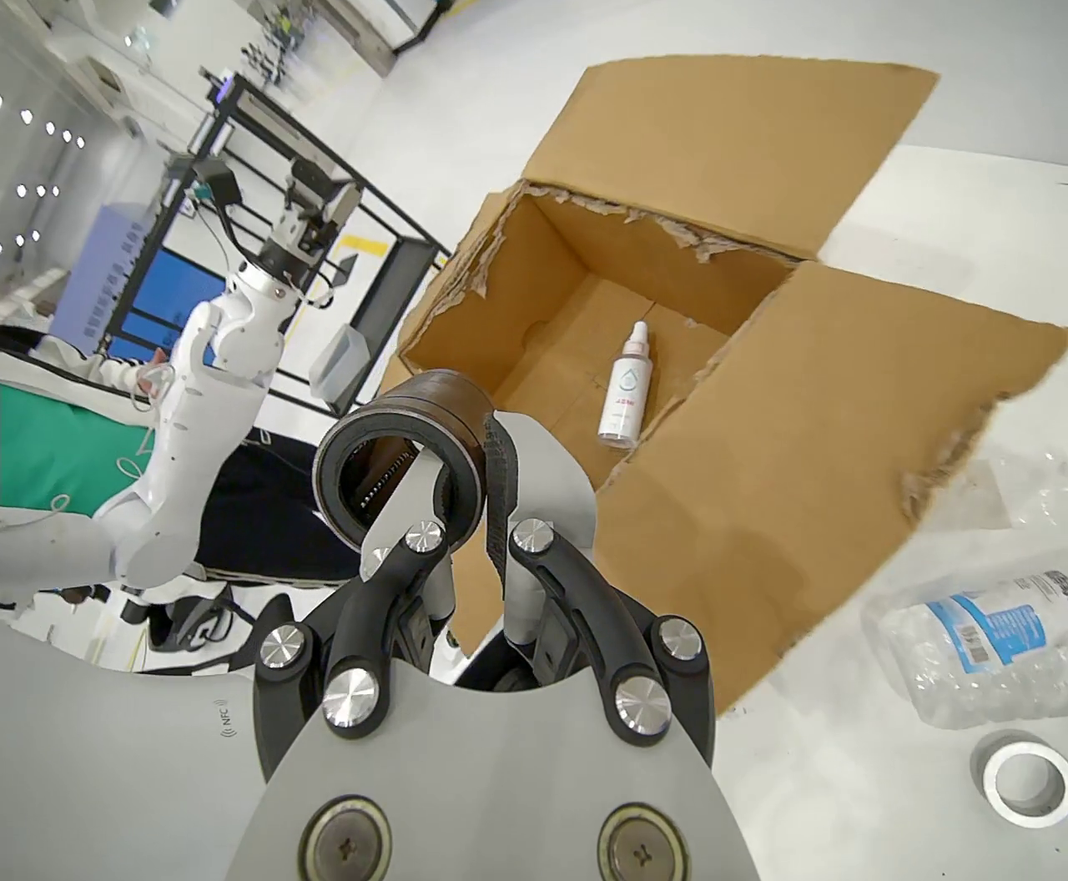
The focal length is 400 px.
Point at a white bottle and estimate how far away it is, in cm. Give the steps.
Location: (627, 386)
Edge pixels: (615, 447), (643, 321)
Span in the image = sqrt((643 - 615)^2 + (447 - 321)^2) = 129 px
Actual span ≈ 14.1 cm
Distance from the camera = focal length * actual span / span in the image = 400 * 14.1 / 129 = 43.7 cm
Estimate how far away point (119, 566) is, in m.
0.46
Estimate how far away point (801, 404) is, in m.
0.19
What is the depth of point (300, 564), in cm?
80.4
